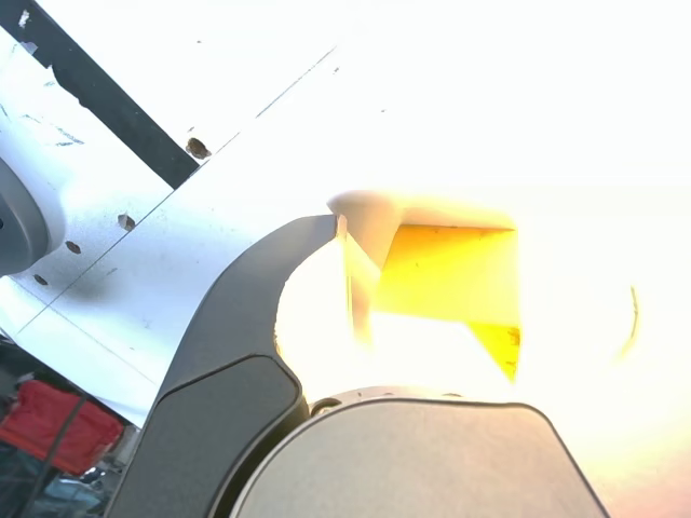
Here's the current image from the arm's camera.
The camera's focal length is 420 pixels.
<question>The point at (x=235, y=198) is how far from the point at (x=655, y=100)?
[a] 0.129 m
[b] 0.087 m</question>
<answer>a</answer>
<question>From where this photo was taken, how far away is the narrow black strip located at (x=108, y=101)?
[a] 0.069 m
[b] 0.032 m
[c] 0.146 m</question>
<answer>c</answer>
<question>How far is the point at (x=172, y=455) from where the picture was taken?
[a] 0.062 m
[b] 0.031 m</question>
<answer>a</answer>
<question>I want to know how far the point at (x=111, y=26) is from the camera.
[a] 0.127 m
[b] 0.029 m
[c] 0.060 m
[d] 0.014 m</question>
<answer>a</answer>
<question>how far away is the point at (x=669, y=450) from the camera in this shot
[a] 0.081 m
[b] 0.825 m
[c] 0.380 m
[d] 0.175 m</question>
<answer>d</answer>
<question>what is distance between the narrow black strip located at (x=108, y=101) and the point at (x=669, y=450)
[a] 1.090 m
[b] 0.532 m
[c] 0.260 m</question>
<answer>c</answer>
